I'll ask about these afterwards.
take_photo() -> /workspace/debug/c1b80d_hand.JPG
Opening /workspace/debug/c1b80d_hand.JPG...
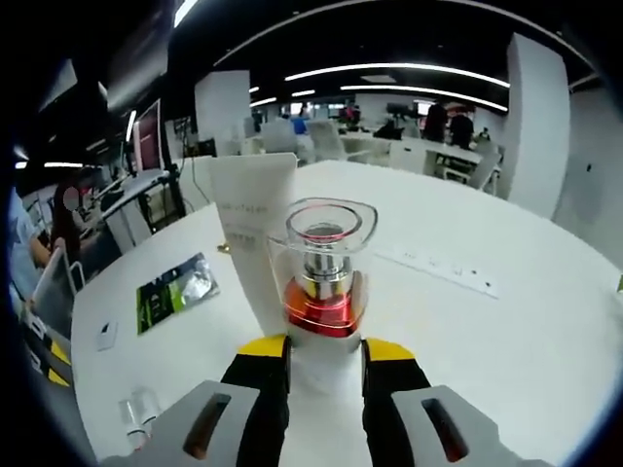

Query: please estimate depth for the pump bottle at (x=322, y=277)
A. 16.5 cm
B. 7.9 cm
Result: B
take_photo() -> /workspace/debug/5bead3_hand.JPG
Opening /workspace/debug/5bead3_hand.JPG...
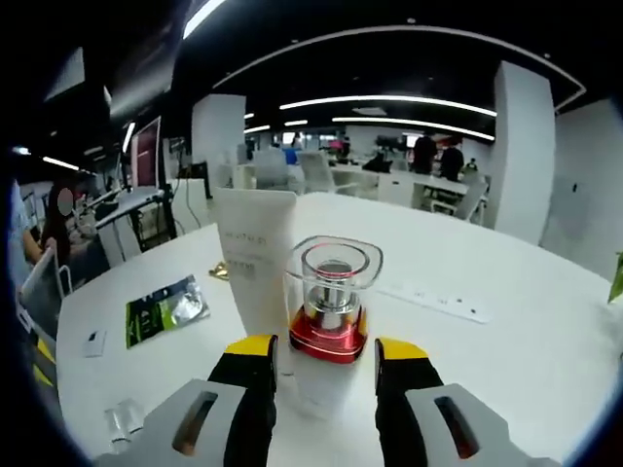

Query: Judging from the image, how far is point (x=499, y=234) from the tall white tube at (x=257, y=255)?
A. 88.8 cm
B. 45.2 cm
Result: A
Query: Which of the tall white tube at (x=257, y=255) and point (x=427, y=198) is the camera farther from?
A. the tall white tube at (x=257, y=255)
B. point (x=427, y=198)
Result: B
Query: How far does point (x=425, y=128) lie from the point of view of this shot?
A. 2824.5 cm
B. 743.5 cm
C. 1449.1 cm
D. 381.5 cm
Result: D
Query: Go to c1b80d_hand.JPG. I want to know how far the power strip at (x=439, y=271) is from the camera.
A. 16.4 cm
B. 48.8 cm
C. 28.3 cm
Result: C
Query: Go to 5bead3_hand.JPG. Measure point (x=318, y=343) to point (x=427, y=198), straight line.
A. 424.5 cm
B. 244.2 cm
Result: B
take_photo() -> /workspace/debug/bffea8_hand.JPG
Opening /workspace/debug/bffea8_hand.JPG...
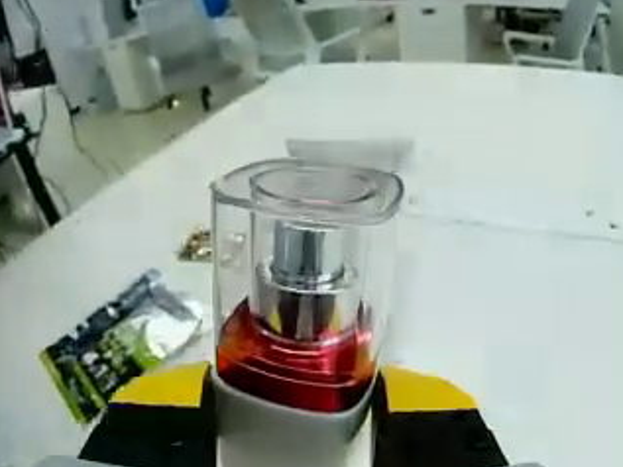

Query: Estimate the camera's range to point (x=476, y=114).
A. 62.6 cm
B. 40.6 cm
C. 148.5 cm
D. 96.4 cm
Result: A
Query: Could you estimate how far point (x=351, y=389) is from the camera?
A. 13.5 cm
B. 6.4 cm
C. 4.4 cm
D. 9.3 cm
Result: D
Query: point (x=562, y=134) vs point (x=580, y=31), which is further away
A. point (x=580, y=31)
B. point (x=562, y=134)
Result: A
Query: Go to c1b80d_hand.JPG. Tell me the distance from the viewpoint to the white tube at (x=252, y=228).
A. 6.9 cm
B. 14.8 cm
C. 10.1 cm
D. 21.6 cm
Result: C
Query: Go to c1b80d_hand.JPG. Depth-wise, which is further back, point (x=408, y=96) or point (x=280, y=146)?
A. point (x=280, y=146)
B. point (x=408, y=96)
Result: B
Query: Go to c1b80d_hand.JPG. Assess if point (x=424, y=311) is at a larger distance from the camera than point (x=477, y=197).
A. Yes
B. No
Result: B
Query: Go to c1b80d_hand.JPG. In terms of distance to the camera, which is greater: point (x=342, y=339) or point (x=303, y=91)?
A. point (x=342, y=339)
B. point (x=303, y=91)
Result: B
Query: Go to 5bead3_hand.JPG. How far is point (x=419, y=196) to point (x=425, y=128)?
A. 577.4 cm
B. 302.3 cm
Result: B
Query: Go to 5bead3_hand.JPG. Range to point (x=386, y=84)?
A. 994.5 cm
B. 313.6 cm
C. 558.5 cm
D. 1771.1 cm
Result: B
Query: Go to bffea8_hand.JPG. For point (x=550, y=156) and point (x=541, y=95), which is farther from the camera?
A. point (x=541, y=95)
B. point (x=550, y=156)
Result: A
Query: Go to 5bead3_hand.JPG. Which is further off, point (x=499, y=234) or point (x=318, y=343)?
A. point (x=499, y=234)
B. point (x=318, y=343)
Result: A
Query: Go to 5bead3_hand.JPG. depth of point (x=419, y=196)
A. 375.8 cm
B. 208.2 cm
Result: B
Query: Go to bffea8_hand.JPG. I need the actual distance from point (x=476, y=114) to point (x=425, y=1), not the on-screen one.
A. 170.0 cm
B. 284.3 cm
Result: A
